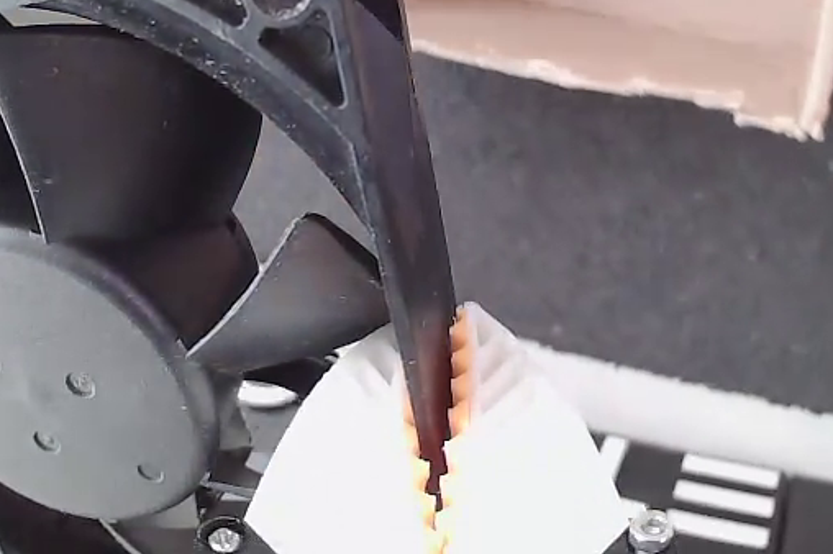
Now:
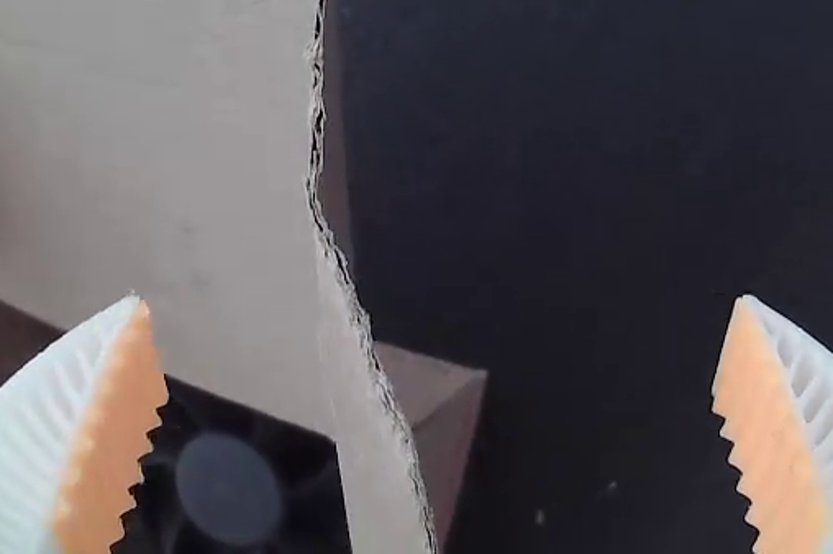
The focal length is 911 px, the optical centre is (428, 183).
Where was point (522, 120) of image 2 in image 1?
out of view
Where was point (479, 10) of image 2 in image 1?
out of view
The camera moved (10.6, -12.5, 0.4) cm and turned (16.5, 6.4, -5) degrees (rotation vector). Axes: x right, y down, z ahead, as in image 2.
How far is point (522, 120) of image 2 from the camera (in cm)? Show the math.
Same point in image 1: out of view, so can't triangulate
Estimated depth ≈ 28.3 cm
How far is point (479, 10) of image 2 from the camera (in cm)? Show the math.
Same point in image 1: out of view, so can't triangulate
Estimated depth ≈ 28.7 cm
